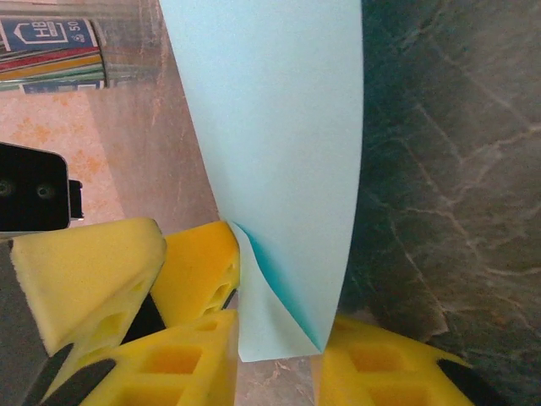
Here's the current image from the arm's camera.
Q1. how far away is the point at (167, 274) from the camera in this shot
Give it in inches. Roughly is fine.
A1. About 5in

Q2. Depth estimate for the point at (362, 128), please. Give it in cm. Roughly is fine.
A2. About 7cm

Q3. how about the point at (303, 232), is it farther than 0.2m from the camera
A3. No

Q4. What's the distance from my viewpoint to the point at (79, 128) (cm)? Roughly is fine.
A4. About 58cm

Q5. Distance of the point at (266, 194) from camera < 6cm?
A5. No

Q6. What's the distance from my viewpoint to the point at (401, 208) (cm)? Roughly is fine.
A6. About 7cm

